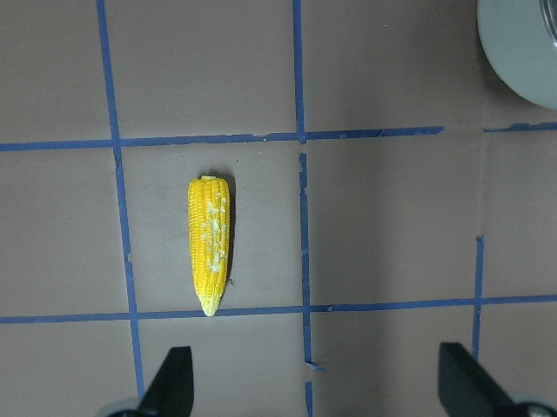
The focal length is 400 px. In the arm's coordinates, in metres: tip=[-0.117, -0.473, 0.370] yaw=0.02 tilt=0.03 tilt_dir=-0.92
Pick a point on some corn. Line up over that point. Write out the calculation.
Corn: pixel (207, 193)
Spot straight below the gripper: (286, 213)
Offset right in the image: about -0.094 m
Offset up in the image: about 0.033 m
Image right, in the arm's axes = (cos(yaw), sin(yaw)) = (cos(0.02), sin(0.02)) = (1.000, 0.020)
Image up, in the arm's axes = (-sin(yaw), cos(yaw)) = (-0.020, 1.000)
Move = offset right * image right + offset up * image up = -0.094 * (1.000, 0.020) + 0.033 * (-0.020, 1.000) = (-0.095, 0.031) m
Goal = tip + move = (-0.117, -0.473) + (-0.095, 0.031) = (-0.212, -0.442) m
Length of the move = sqrt((-0.095)^2 + 0.031^2) = 0.100 m
Lined up already (within 0.02 m)? 0.100 >= 0.02, so no
